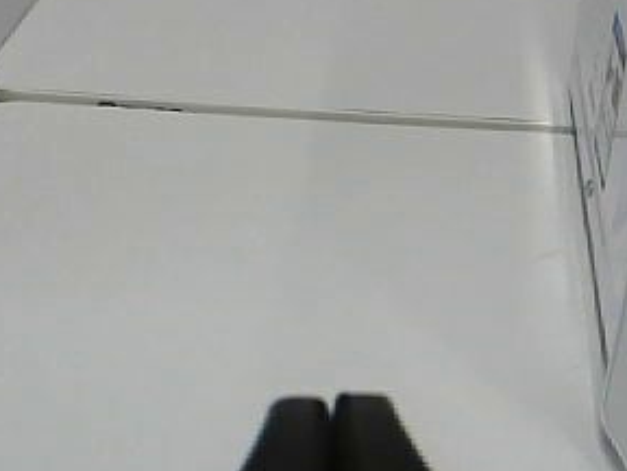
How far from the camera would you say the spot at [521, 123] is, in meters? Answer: Roughly 0.564 meters
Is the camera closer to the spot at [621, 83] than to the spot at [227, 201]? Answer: Yes
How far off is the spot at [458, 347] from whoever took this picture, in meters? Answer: Roughly 0.435 meters
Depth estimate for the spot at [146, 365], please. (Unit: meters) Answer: Roughly 0.437 meters
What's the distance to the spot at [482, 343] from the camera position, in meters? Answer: Roughly 0.437 meters
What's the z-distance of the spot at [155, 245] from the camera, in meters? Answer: Roughly 0.499 meters
